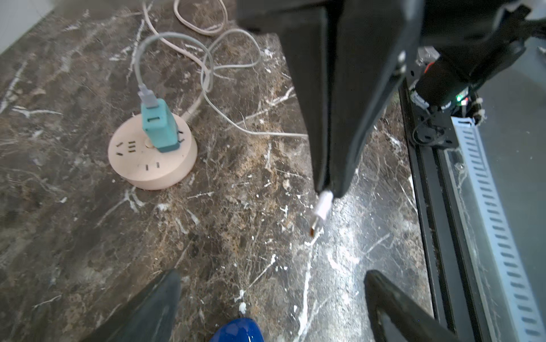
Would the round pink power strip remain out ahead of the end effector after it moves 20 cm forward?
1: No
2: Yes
1
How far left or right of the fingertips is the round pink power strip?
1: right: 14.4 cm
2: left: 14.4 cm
2
